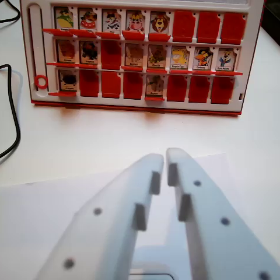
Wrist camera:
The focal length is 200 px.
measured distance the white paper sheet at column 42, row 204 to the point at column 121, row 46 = 22.1 cm
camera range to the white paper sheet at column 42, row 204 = 24.5 cm
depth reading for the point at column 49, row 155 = 27.3 cm
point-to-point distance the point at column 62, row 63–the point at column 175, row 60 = 15.4 cm
